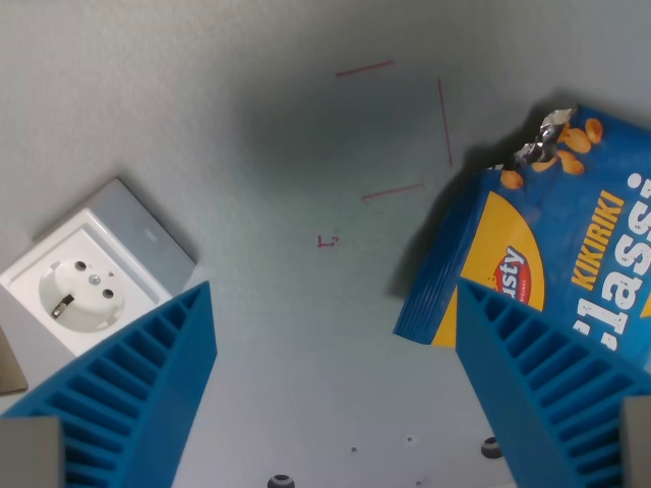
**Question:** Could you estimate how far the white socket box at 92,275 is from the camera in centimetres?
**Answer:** 31.0

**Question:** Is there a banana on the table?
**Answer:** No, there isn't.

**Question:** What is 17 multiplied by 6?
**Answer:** 17 multiplied by 6 is 102.

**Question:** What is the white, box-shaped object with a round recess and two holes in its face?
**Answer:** It is an electrical power socket.

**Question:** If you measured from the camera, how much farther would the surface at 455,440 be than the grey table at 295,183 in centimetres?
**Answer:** 7.1

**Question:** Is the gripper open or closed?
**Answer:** The gripper is open.

